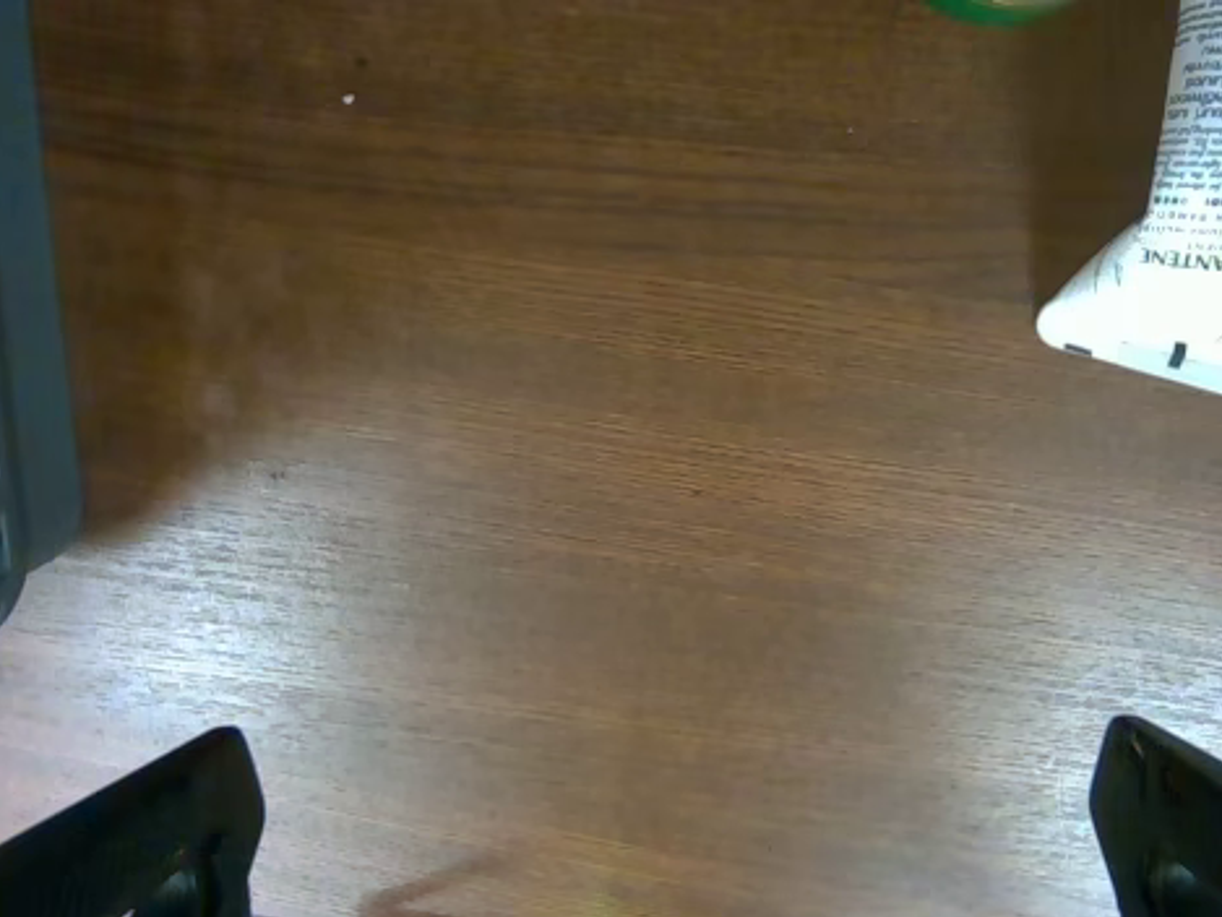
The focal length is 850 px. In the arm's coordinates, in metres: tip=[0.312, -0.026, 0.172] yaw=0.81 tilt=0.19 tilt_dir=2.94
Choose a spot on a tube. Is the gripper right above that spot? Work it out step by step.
Tube: pixel (1205, 300)
Spot straight below the gripper: (737, 410)
Error right in the image ≈ 0.113 m
Error up in the image ≈ 0.042 m
Image right, in the arm's axes = (cos(yaw), sin(yaw)) = (cos(0.81), sin(0.81)) = (0.689, 0.724)
Image up, in the arm's axes = (-sin(yaw), cos(yaw)) = (-0.724, 0.689)
Move = error right × image right + error up × image up = 0.113 × (0.689, 0.724) + 0.042 × (-0.724, 0.689) = (0.047, 0.111) m
New position = tip + move = (0.312, -0.026) + (0.047, 0.111) = (0.359, 0.085) m
Length of the move = √(0.047² + 0.111²) = 0.121 m
Lined up (within 0.02 m)? 0.121 ≥ 0.02, so no
